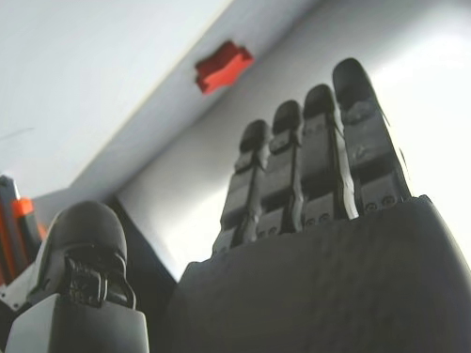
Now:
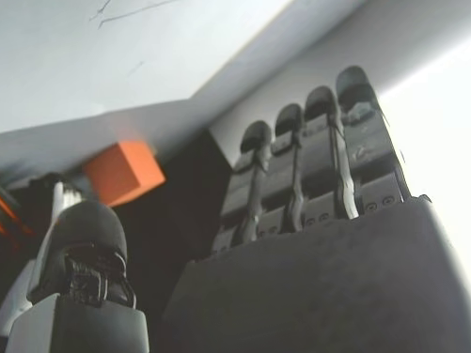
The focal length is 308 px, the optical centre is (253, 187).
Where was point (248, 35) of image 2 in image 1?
[108, 135]
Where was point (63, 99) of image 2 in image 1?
out of view
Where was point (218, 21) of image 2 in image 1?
[63, 137]
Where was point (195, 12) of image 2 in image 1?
[29, 139]
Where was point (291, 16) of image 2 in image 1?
[151, 113]
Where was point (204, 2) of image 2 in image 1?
[35, 132]
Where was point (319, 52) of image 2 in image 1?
[201, 128]
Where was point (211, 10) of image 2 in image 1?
[49, 133]
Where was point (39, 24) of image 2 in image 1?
out of view
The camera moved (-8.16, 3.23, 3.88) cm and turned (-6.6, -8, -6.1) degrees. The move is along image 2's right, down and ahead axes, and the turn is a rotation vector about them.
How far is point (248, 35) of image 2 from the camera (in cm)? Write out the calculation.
In image 1: (108, 135)
Lens distortion: small
With the camera's turn undone = (108, 135) rotated by (6.6, 8, 6.1) degrees = (162, 89)
Shift in x = 162 - 248 = -86 px
Pixels from centre = 162 - 253 = -91 px
Depth = (focal length * move right - pixels from centre * move ahead) / shift = (308 * (-8.16) - (-91) * 3.88) / (-86) = (-2513.28 - (-353.08)) / (-86) = -2160.2 / (-86) = 25.1 cm
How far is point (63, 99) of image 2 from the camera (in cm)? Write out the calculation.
In image 1: out of view, so can't triangulate
Estimated depth ≈ 20.0 cm
